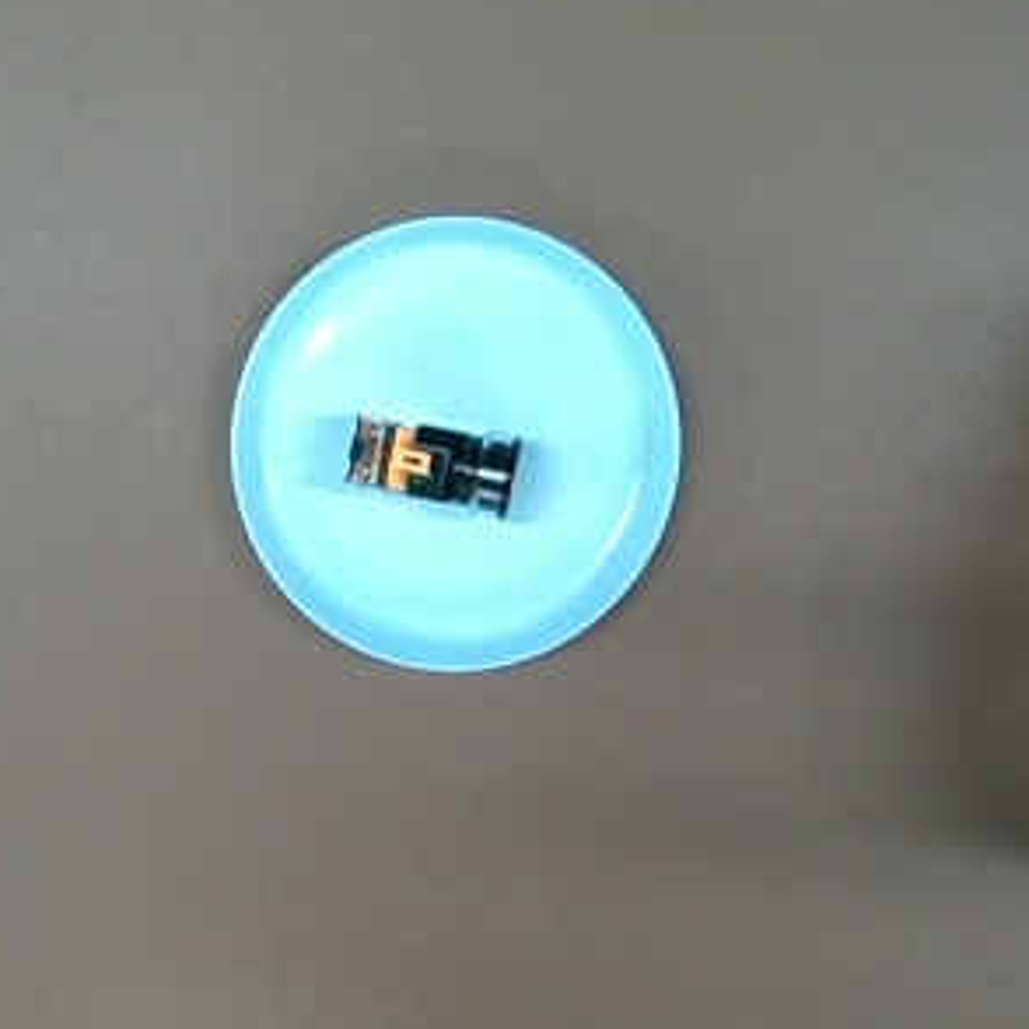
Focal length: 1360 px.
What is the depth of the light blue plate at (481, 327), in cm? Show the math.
Physical size ≈ 18.6 cm
Edge pixels: (456, 218), (456, 670)
Size in the image = 670 - 218 = 452 px
Depth = focal length × physical size / size in the image = 1360 × 18.6 / 452 = 56.0 cm
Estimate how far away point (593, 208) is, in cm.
55.8
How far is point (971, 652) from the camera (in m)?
0.595
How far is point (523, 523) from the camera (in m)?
0.581
